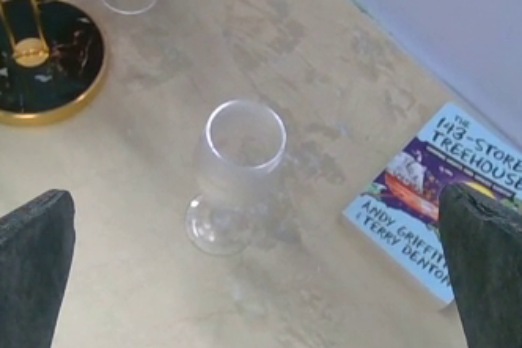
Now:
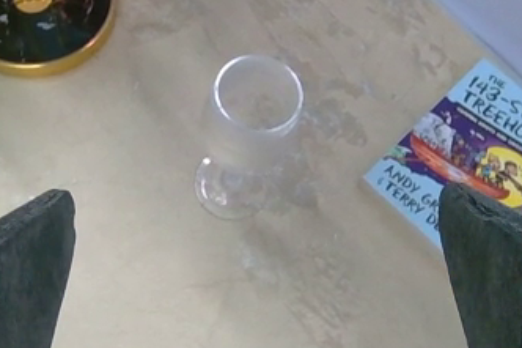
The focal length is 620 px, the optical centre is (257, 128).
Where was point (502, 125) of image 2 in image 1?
[468, 161]
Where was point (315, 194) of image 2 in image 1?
[298, 230]
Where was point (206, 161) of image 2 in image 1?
[195, 203]
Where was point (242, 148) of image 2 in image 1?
[232, 185]
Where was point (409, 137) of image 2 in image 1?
[383, 175]
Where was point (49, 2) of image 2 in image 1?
[46, 56]
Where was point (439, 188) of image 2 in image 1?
[414, 219]
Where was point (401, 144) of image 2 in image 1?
[377, 181]
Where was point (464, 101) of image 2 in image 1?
[433, 140]
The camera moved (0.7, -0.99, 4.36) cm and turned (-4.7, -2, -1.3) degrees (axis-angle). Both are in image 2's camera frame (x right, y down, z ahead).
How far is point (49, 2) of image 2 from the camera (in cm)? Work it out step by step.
Match in image 1: (46, 56)
Lens distortion: small
Corrected for the turn = (46, 56) rotated by (4.7, 2, 1.3) degrees = (70, 0)
Shift in x = 70 − 49 = 21 px
Pixels from centre = 70 − 257 = -187 px
Depth = (focal length × move right − pixels from centre × move ahead) / shift = (620 × 0.7 − (-187) × 4.36) / 21 = (434 − (-815.32)) / 21 = 1249.32 / 21 = 59.5 cm
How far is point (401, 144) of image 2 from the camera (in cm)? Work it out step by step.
Match in image 1: (377, 181)
Lens distortion: small
Corrected for the turn = (377, 181) rotated by (4.7, 2, 1.3) degrees = (398, 133)
Shift in y = 133 − 144 = -11 px
Pixels from centre = 133 − 128 = 5 px
Depth = (focal length × move down − pixels from centre × move ahead) / shift = (620 × (-0.99) − 5 × 4.36) / (-11) = (-613.8 − 21.8) / (-11) = -635.6 / (-11) = 57.8 cm
